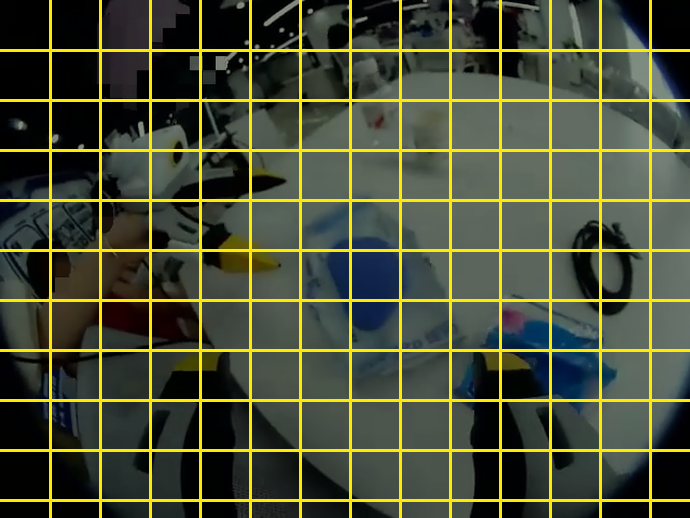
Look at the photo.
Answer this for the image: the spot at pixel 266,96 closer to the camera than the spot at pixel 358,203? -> No
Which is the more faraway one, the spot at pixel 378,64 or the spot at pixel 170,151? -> spot at pixel 378,64
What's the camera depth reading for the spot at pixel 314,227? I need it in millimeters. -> 287
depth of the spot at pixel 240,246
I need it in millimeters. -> 153
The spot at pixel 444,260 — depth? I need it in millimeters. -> 222
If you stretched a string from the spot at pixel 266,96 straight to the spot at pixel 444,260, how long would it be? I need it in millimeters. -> 5489
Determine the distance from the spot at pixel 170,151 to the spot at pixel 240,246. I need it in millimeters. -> 117
